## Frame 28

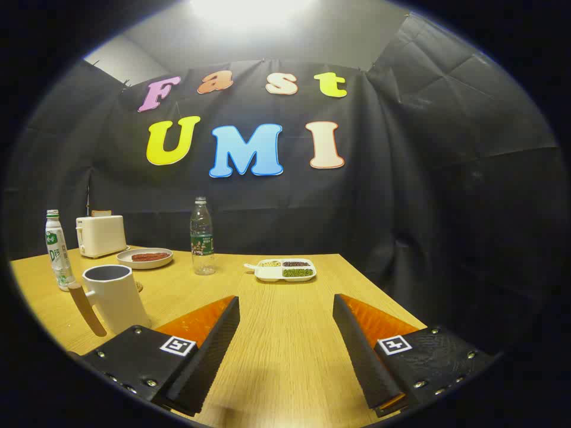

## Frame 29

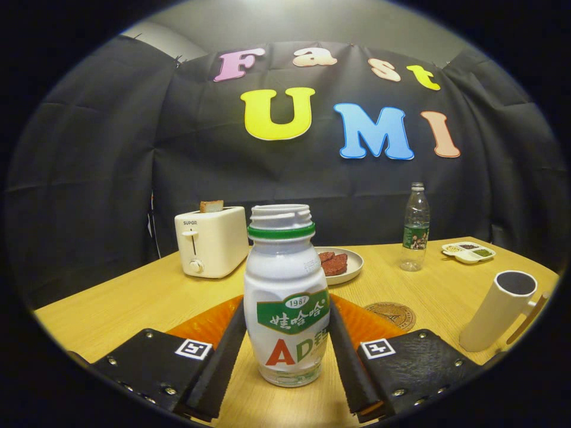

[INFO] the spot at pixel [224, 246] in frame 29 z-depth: 39.7 cm
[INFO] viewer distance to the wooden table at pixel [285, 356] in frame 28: 16.2 cm
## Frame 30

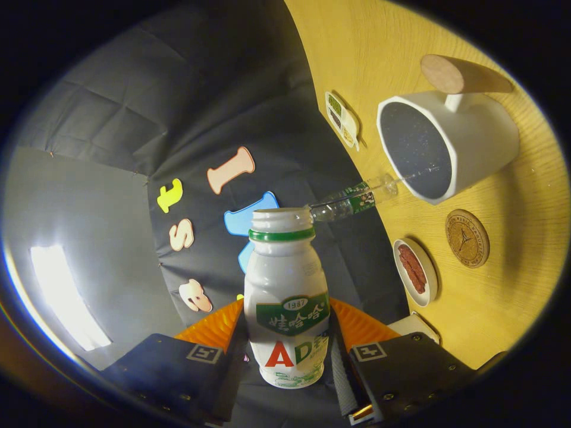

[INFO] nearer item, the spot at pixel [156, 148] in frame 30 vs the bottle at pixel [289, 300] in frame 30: the bottle at pixel [289, 300] in frame 30
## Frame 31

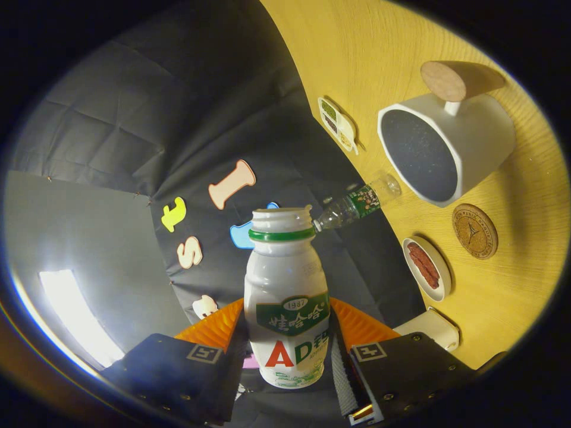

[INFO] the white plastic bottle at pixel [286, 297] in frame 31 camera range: 9.2 cm
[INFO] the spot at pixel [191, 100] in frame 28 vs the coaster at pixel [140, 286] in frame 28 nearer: the coaster at pixel [140, 286] in frame 28
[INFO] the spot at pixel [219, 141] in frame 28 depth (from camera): 83.2 cm
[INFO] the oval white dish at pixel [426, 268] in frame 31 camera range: 36.4 cm
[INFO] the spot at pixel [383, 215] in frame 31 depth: 68.3 cm
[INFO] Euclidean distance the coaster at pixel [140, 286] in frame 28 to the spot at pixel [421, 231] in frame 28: 98.0 cm
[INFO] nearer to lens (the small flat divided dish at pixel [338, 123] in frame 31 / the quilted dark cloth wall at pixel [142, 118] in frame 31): the small flat divided dish
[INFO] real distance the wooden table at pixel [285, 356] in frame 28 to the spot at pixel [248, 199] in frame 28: 74.2 cm
